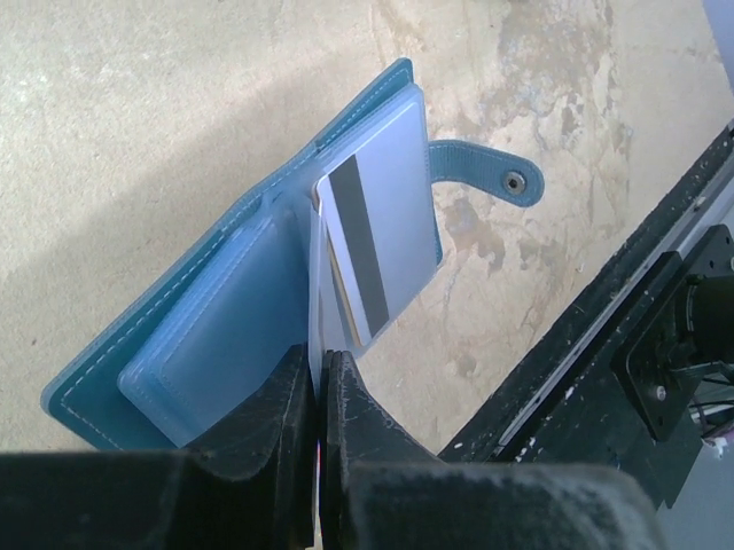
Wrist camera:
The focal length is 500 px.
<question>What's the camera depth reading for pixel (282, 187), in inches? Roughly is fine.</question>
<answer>roughly 6 inches</answer>
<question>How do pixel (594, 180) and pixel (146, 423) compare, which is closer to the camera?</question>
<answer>pixel (146, 423)</answer>
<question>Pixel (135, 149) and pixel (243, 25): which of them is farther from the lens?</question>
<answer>pixel (243, 25)</answer>
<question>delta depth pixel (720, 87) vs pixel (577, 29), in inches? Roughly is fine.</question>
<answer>roughly 5 inches</answer>
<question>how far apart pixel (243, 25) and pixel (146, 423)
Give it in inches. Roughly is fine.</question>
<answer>roughly 7 inches</answer>
